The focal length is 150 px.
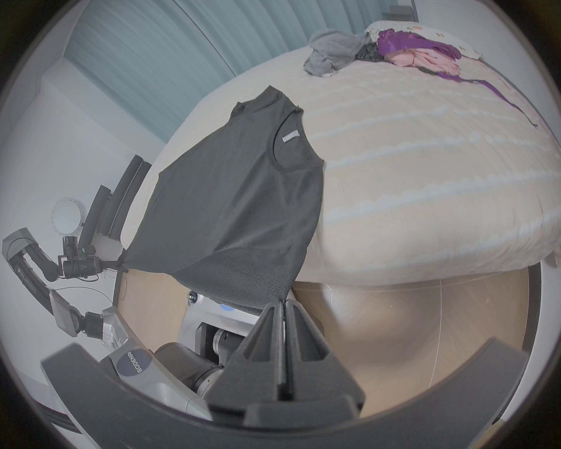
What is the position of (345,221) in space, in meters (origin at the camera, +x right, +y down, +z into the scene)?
(0.073, -0.003, 0.161)

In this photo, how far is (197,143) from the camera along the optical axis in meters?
0.48

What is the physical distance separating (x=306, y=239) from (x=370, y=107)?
0.27 meters

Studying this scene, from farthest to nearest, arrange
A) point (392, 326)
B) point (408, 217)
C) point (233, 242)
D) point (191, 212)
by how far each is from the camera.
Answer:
point (392, 326)
point (191, 212)
point (233, 242)
point (408, 217)

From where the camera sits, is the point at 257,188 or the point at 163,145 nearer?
the point at 257,188

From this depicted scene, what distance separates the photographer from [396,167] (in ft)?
0.50

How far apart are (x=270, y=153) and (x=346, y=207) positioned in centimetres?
16.6

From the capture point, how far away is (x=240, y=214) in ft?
0.68

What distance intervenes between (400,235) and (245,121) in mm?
430

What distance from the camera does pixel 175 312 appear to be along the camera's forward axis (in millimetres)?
795

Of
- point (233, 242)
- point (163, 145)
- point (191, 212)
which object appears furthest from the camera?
point (163, 145)

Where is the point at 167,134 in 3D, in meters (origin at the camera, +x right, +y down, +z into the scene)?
(-1.813, -1.446, 1.868)

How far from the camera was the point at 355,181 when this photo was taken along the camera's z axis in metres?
0.17

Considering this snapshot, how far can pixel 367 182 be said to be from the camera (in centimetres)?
16.4

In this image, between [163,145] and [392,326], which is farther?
[163,145]

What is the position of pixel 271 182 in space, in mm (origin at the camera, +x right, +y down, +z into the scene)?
(-12, -62, 216)

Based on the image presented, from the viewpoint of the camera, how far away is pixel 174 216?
31.8 cm

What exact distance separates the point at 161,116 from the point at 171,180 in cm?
221.9

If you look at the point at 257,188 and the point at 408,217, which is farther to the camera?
the point at 257,188

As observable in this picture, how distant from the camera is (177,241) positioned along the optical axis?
0.27 metres

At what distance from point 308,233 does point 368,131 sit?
0.619 ft

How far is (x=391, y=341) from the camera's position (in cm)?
37.5

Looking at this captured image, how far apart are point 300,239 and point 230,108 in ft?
2.02
